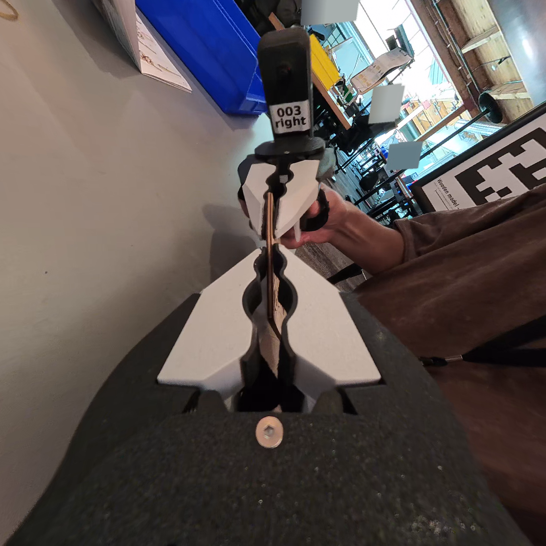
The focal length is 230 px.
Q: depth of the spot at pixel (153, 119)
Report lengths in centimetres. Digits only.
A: 27.9
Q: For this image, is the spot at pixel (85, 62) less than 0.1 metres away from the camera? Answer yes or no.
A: no
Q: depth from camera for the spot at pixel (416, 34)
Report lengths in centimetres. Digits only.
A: 474.2
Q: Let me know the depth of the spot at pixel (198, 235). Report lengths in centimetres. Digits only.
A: 24.0
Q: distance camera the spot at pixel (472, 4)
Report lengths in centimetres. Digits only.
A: 407.4
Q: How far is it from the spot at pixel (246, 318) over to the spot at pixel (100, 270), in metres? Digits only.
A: 0.136
